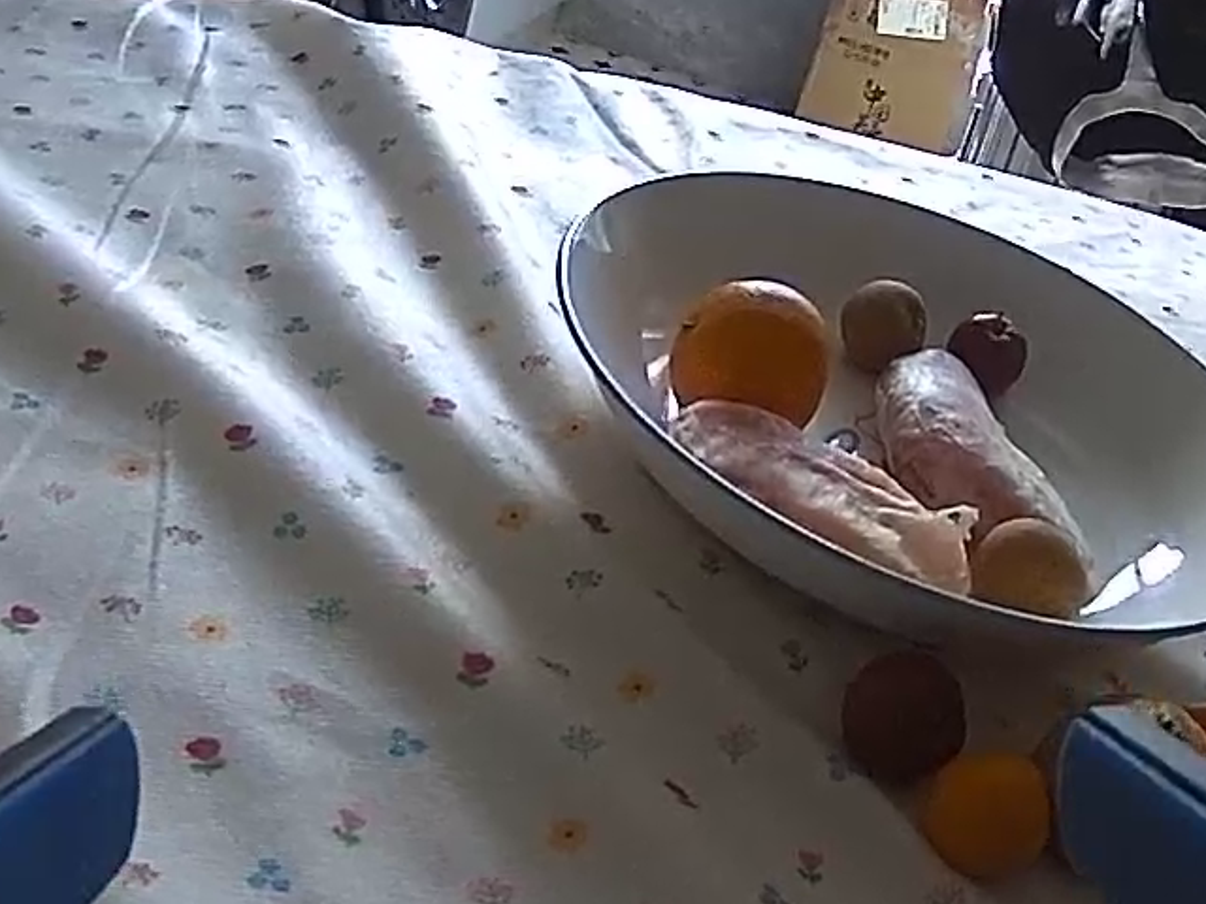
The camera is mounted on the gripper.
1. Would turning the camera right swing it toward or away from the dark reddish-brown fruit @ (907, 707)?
toward
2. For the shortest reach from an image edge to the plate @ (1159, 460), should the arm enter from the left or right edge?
right
